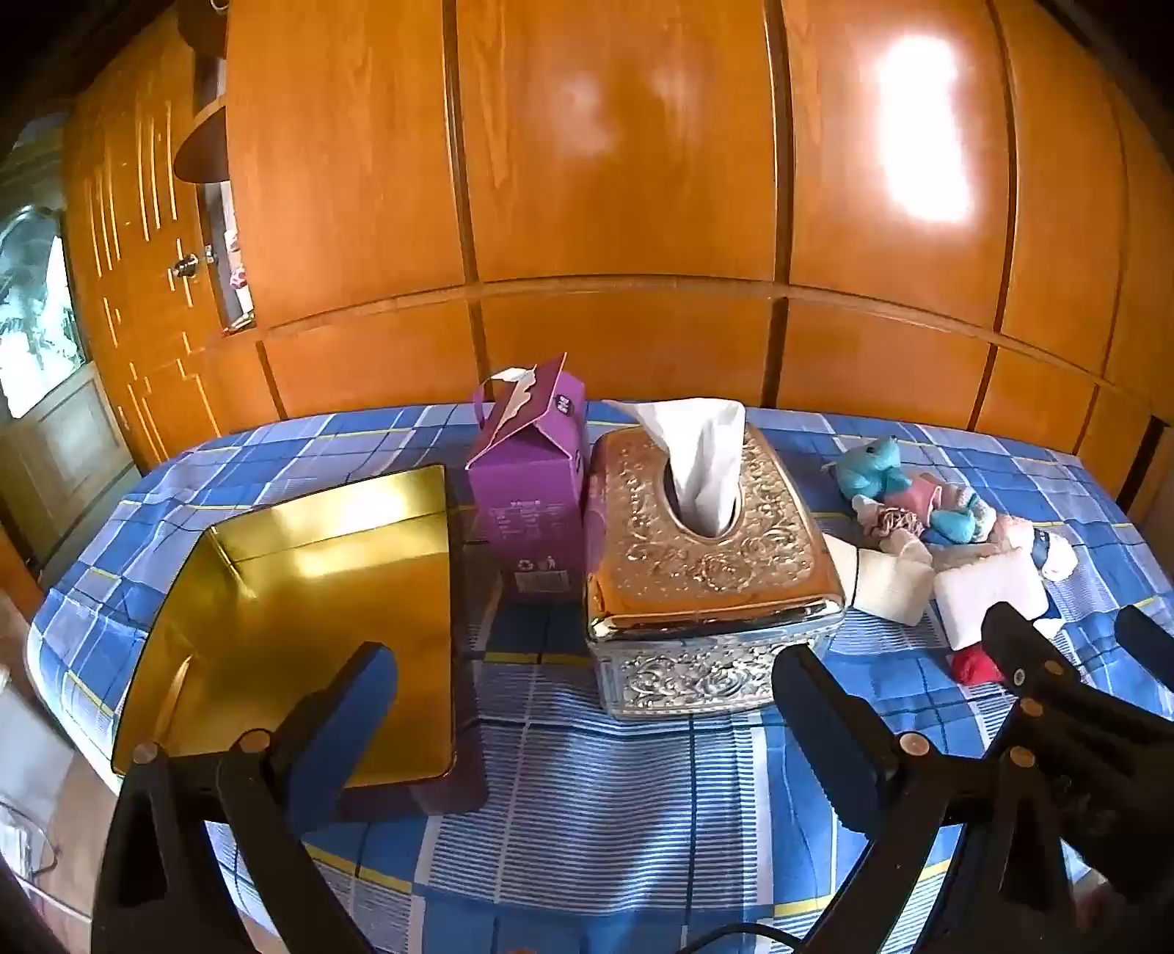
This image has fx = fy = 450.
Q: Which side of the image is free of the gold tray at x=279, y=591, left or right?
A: right
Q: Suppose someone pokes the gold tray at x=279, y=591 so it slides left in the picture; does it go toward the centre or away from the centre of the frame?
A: away from the centre
